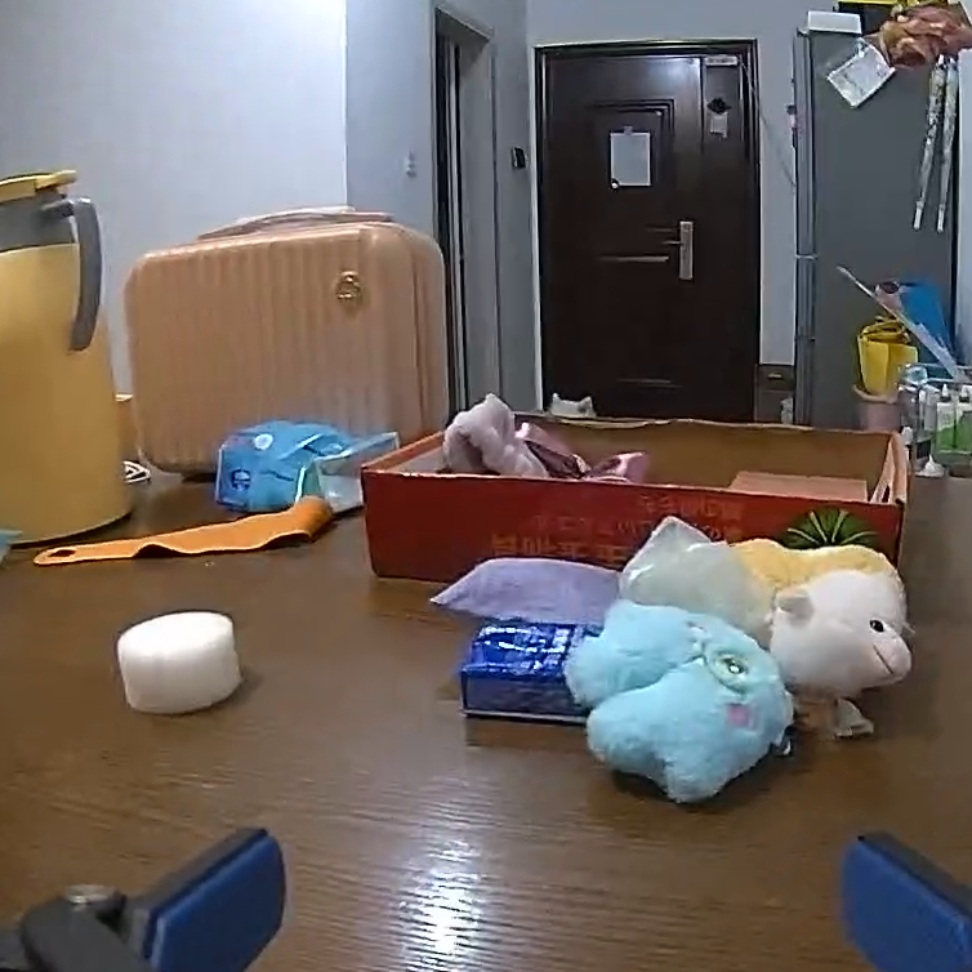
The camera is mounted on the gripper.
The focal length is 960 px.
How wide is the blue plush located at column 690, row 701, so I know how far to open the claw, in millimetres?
Somewhere near 81 mm.

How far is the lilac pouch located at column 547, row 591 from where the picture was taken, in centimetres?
Somewhere near 48.4 cm.

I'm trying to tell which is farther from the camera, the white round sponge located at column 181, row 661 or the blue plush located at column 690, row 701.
That would be the white round sponge.

